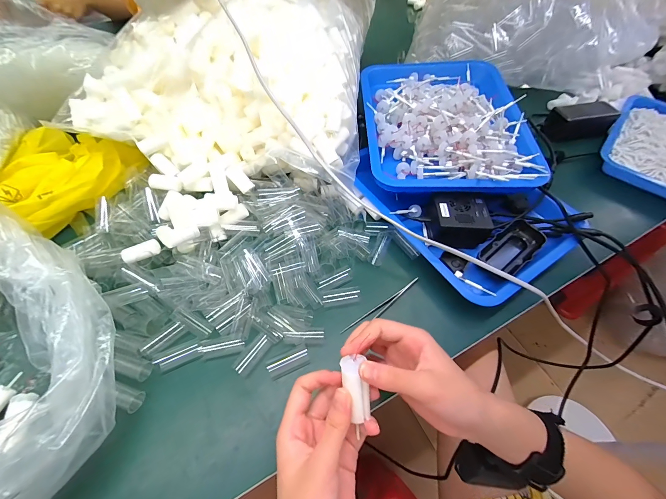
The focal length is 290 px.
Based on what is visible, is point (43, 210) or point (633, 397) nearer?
point (43, 210)

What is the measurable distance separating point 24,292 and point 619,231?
0.868 metres

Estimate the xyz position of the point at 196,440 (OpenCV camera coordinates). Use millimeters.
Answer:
(-138, 194, 297)

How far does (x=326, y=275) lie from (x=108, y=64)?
432 millimetres

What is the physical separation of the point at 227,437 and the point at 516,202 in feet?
1.742

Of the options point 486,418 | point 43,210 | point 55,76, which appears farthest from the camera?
point 55,76

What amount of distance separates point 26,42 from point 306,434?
88.9 cm

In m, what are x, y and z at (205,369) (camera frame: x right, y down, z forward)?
(-0.148, 0.139, 0.340)

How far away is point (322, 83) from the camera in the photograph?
40.9cm

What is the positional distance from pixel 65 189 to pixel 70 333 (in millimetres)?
256

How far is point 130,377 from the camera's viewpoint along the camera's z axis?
12.51 inches

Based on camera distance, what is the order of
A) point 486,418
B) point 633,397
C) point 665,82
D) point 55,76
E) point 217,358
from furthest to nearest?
1. point 633,397
2. point 665,82
3. point 55,76
4. point 217,358
5. point 486,418

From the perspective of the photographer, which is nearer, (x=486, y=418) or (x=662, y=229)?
(x=486, y=418)

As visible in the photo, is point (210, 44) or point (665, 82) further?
point (665, 82)

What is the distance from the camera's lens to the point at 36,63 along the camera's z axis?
0.491 metres

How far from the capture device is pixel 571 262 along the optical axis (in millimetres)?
445

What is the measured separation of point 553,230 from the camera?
0.444 meters

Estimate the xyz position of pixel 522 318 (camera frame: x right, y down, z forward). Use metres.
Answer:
(0.744, 0.272, 1.153)

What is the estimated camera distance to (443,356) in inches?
10.06

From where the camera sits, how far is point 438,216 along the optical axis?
41.9cm

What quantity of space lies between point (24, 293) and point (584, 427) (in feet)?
4.656

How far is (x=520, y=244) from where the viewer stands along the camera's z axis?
45.0 centimetres

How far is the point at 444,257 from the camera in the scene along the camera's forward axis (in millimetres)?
429
